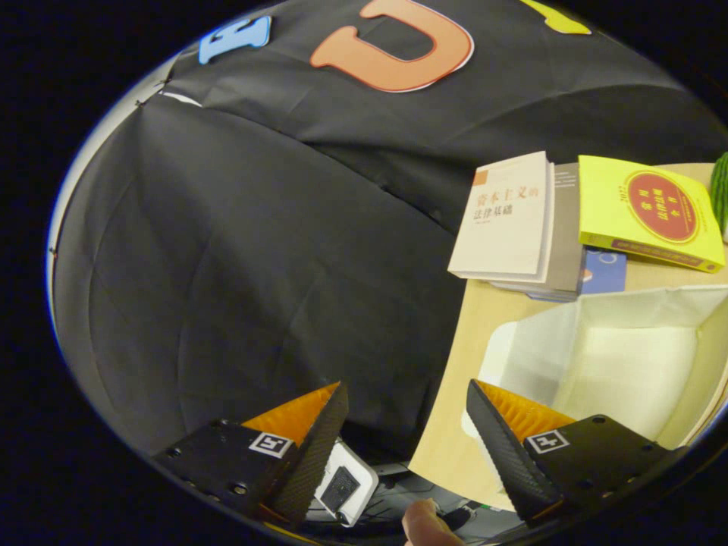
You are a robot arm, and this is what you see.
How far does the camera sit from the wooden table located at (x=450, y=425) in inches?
Around 14.8 in
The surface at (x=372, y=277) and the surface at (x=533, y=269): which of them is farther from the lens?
The surface at (x=372, y=277)
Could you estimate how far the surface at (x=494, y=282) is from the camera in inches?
Around 15.2 in
